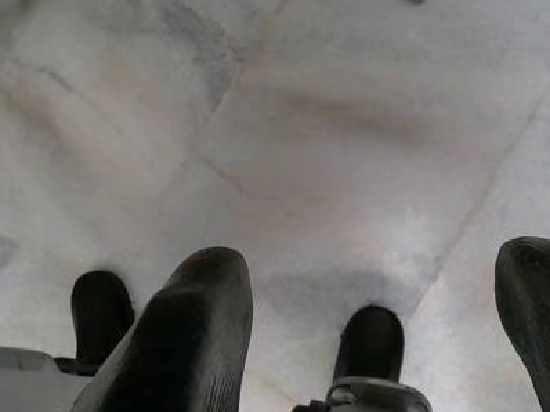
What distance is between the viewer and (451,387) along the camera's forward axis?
603mm

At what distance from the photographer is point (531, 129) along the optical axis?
0.624 meters

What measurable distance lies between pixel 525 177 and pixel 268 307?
329 millimetres

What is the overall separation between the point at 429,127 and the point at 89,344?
453 mm

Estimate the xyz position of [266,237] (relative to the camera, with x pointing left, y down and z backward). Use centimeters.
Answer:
(0.9, 3.8, -65.5)

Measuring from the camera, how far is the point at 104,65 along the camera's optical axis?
0.710 metres

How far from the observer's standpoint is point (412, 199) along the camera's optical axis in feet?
2.077

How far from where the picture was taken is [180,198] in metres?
0.676

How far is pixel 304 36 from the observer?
0.674 metres

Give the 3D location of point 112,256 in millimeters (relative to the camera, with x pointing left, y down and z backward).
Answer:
(191, 61, -680)

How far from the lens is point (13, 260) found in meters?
0.699

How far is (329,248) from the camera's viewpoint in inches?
25.27

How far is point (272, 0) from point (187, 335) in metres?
0.669

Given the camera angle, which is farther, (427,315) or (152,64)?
(152,64)

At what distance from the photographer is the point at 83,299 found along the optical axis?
64.8 cm

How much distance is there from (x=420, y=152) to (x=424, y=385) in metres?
0.262

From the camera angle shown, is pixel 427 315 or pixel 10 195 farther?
pixel 10 195

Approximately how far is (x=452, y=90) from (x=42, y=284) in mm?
537

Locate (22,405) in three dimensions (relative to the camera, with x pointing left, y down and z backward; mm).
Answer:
(178, 142, -407)

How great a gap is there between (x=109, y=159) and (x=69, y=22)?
0.600 feet
